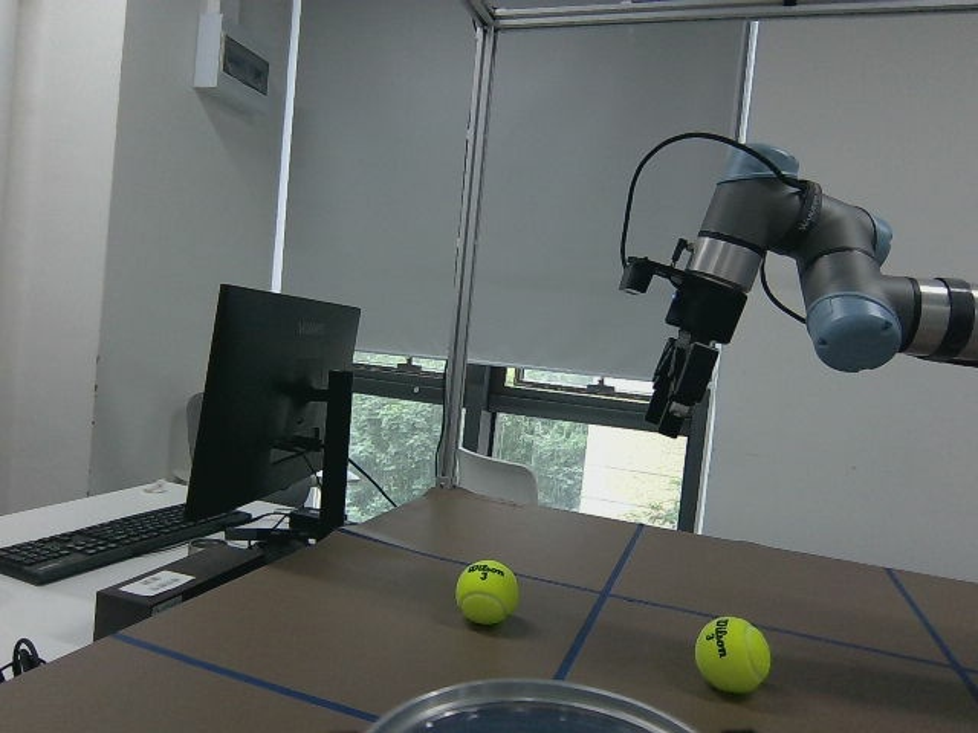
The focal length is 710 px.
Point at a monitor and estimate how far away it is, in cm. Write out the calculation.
Position in the image: (272, 428)
Edge pixels: (266, 497), (293, 296)
Apparent size = √((293 - 266)² + (497 - 296)²) = 203 px
Physical size ≈ 31.7 cm
Distance from the camera = focal length × physical size / apparent size = 710 × 31.7 / 203 = 110.9 cm
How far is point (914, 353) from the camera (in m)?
0.704
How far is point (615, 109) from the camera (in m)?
2.480
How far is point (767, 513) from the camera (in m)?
2.307
